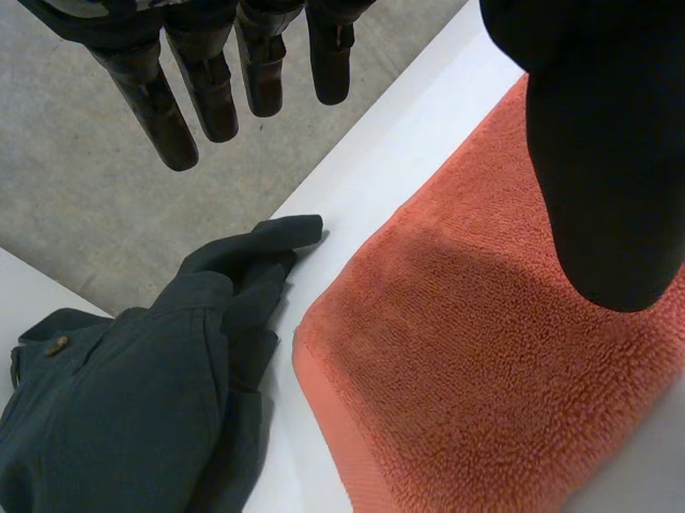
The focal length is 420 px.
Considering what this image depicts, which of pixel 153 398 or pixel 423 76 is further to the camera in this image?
pixel 423 76

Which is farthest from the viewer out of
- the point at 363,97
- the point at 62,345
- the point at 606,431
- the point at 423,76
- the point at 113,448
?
the point at 363,97

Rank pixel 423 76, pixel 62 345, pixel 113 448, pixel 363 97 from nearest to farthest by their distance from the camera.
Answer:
pixel 113 448 < pixel 62 345 < pixel 423 76 < pixel 363 97

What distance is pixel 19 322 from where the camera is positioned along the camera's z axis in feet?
1.487

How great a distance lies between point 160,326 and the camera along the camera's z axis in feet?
0.795

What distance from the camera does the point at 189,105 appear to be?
1.902 feet

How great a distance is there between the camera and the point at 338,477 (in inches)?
7.86

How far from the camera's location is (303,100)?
62.8cm

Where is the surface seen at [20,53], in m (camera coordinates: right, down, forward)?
(-0.397, -0.254, 0.513)

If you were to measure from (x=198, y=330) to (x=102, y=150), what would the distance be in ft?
1.496

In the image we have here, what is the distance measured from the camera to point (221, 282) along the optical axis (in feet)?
0.898

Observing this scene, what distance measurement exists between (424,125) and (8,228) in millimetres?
559

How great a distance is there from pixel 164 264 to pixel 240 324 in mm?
378

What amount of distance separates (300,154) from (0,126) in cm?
38.7

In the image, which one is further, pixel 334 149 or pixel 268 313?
pixel 334 149

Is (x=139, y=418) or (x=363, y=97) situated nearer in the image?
(x=139, y=418)

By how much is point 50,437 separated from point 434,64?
555 mm

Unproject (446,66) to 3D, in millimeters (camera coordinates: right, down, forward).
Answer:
(124, -233, 502)

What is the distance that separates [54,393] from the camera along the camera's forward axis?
0.825 ft

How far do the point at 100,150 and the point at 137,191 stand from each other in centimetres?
7.1

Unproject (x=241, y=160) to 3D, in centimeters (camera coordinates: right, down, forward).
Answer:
(-15.2, -14.8, 62.6)

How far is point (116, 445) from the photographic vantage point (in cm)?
21.6

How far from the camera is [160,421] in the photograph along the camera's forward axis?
8.72 inches
